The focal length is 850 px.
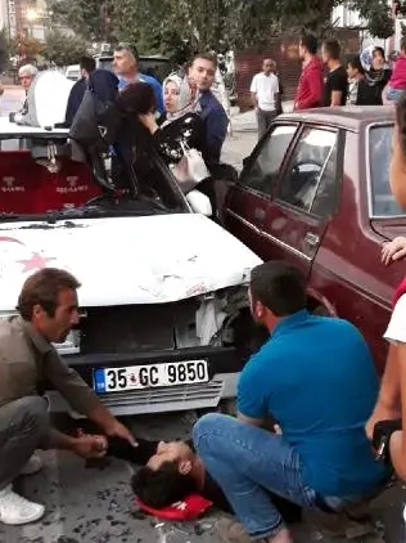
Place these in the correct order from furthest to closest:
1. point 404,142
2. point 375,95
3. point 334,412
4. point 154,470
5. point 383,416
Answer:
point 375,95
point 154,470
point 334,412
point 383,416
point 404,142

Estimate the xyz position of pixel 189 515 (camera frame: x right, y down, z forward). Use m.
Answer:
(-0.06, 1.08, 3.74)

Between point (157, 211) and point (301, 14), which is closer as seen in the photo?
point (157, 211)

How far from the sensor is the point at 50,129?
19.7ft

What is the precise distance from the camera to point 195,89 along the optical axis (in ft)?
25.2

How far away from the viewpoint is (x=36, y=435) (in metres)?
3.73

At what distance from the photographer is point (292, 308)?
311 centimetres

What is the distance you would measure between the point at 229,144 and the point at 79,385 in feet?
45.2

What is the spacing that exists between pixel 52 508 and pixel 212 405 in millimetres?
995

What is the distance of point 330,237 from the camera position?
14.6ft

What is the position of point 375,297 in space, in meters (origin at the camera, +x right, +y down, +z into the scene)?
(0.80, 0.12, 3.91)

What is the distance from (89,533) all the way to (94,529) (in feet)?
0.12

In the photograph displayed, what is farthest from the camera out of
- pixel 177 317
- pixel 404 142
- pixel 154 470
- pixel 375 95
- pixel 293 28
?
pixel 293 28

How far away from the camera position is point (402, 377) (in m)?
1.60

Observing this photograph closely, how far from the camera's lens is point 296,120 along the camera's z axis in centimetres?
539

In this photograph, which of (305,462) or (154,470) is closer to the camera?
(305,462)

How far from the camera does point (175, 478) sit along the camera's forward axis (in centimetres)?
376

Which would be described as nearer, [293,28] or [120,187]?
[120,187]

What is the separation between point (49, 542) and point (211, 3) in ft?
64.8

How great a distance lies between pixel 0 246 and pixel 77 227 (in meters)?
0.61

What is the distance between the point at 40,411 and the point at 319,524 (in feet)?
4.29

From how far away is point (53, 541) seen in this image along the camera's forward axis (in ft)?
11.8

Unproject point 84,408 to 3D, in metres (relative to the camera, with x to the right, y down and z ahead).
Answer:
(-0.55, 0.64, 3.98)
